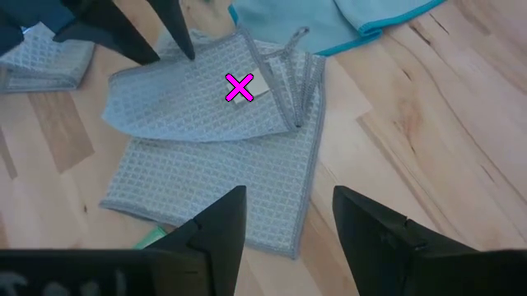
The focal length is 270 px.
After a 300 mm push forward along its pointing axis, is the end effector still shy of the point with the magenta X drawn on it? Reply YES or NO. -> NO
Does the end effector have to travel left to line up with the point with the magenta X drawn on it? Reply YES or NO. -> YES
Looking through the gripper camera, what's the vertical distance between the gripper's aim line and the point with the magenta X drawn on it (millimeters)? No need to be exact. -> 24 mm up
